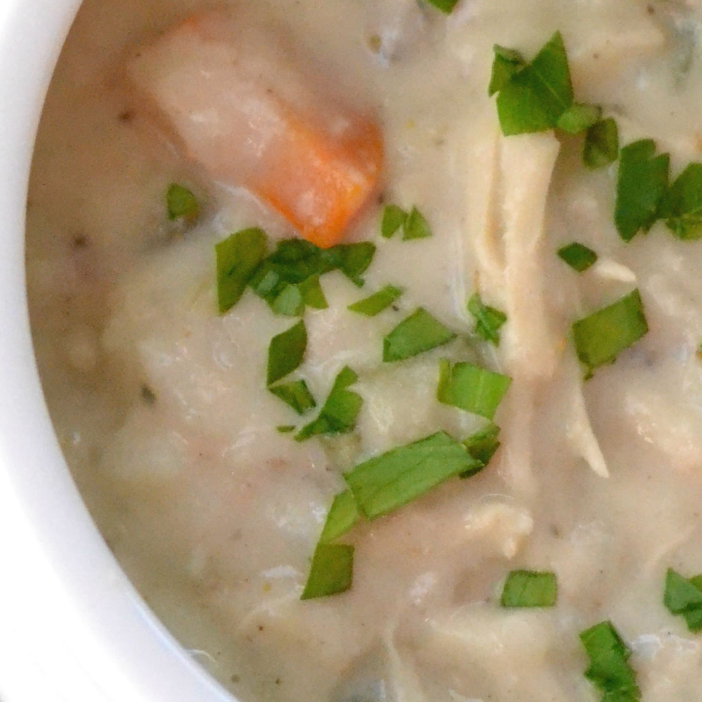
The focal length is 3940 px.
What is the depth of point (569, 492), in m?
0.352
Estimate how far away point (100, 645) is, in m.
0.335
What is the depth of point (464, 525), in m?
0.349
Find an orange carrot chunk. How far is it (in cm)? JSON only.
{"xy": [263, 122], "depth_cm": 35.2}
